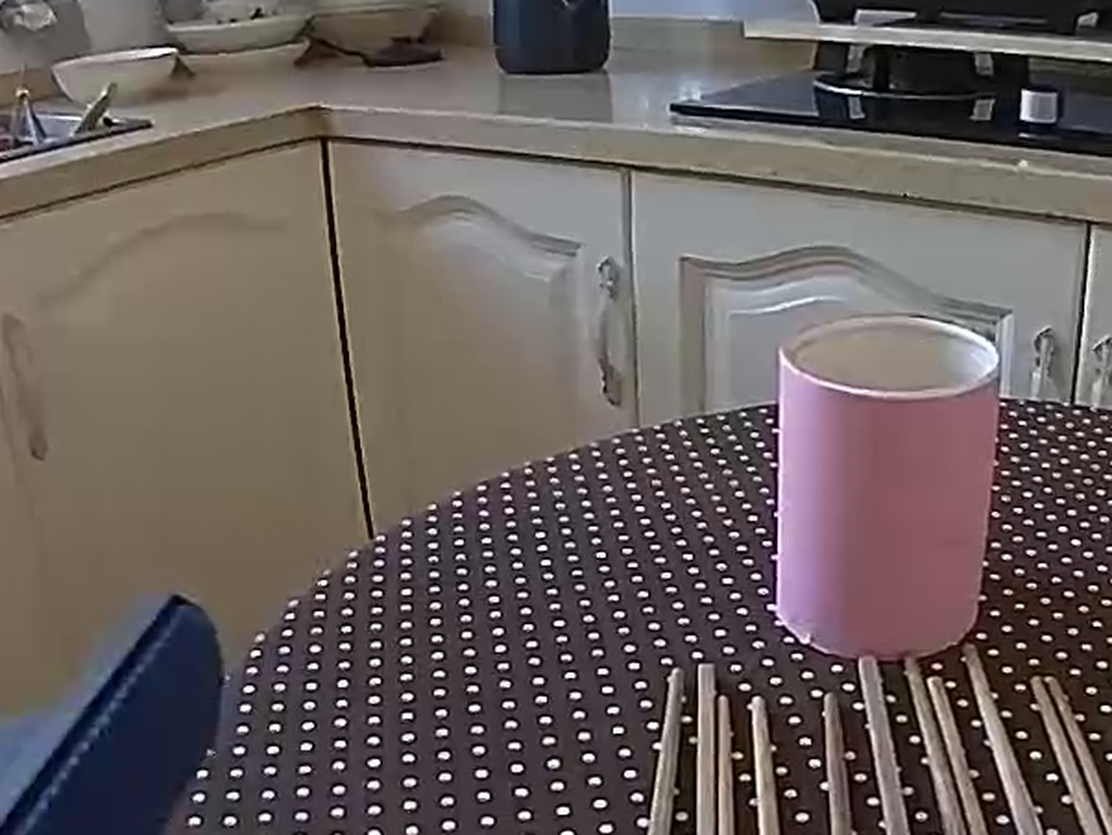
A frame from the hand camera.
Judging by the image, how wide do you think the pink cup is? 0.078m
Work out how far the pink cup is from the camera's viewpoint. 0.377m
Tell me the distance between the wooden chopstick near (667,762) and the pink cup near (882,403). 0.140m
